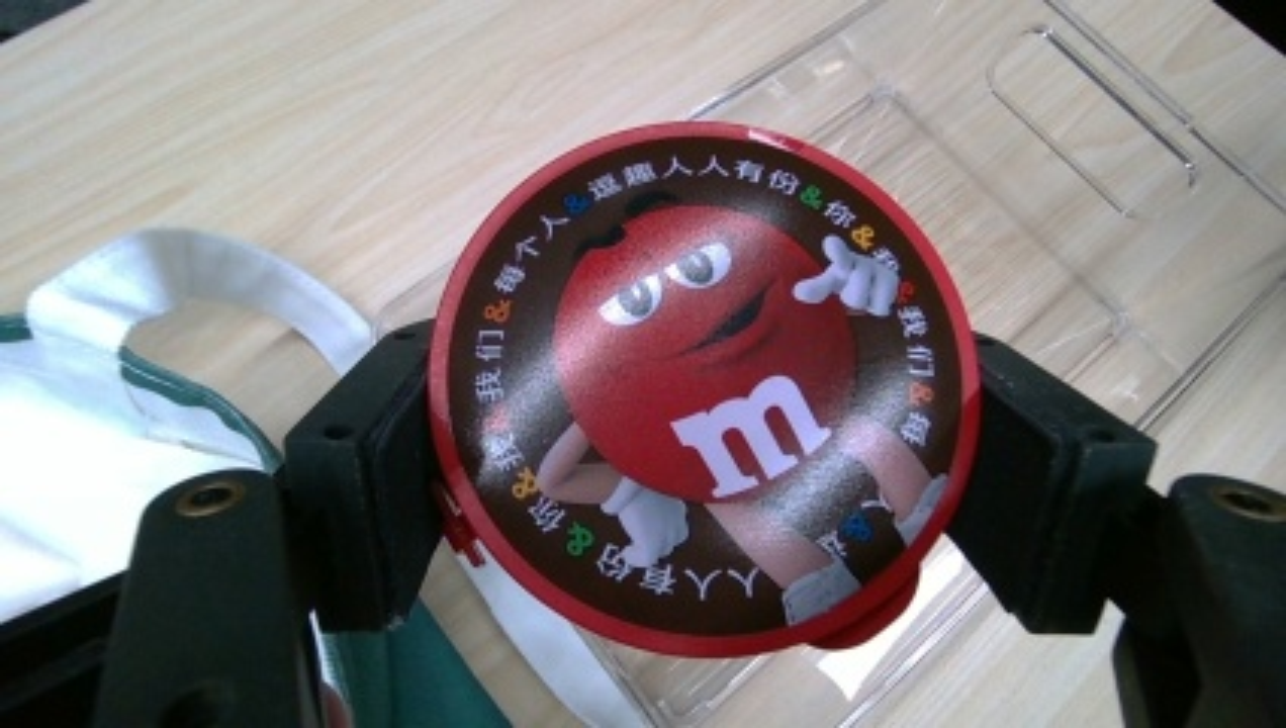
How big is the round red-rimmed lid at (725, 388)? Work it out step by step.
True size ~ 7.0 cm
Edge pixels: (432, 388), (978, 388)
Apparent size = 978 - 432 = 546 px
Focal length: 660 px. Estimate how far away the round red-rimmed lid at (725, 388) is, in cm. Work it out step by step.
Distance = focal length * true size / apparent size = 660 * 7.0 / 546 = 8.5 cm
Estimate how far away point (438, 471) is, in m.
0.085
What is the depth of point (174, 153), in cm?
28.0
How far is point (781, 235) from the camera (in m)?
0.089
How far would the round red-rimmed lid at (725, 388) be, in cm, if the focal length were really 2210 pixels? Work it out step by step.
Distance = focal length * true size / apparent size = 2210 * 7.0 / 546 = 28.3 cm
